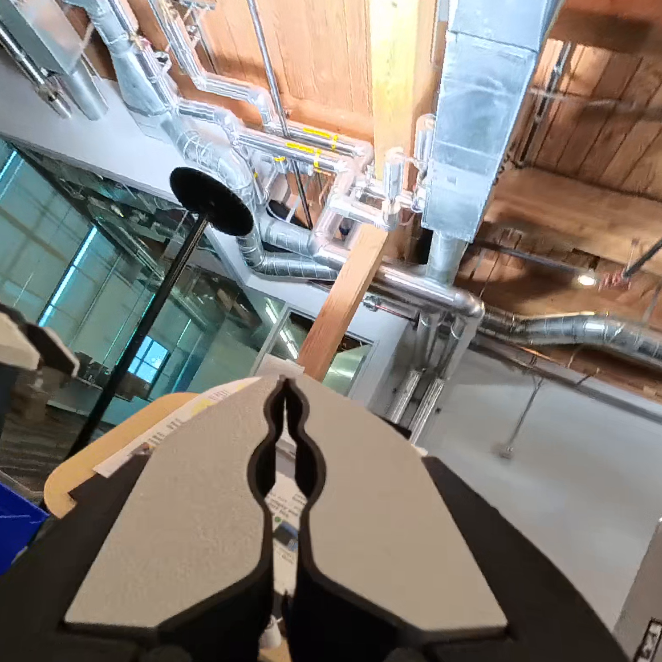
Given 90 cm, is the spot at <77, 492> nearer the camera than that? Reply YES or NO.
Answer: YES
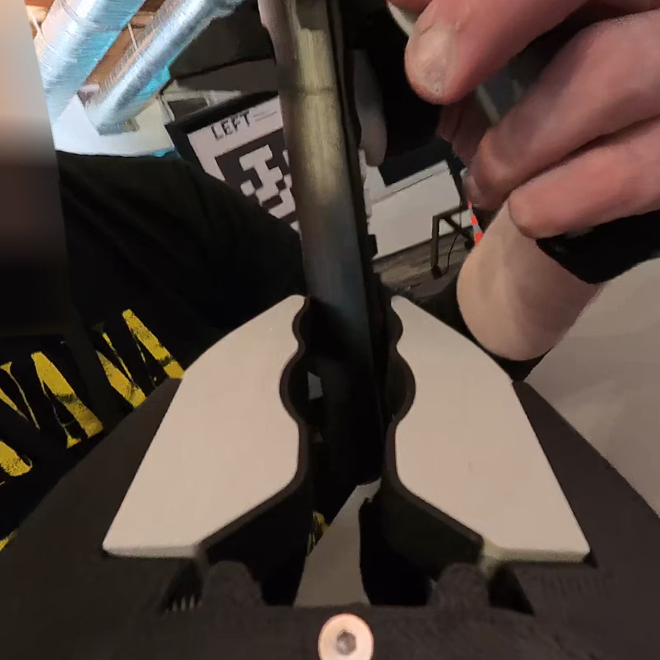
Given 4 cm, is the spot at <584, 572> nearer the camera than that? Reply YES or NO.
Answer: NO
